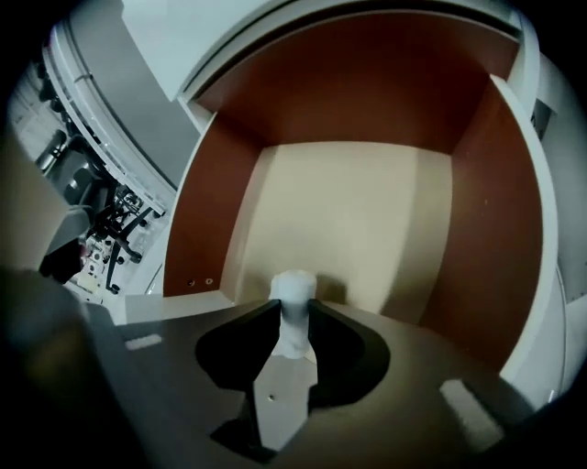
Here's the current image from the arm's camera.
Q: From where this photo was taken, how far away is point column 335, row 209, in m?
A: about 0.137 m
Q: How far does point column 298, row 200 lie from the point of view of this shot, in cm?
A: about 16.2 cm
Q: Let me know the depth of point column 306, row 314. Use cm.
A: about 10.3 cm
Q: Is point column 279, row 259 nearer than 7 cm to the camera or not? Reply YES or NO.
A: NO
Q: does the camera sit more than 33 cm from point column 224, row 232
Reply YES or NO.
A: NO
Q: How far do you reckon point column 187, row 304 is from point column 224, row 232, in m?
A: about 0.124 m
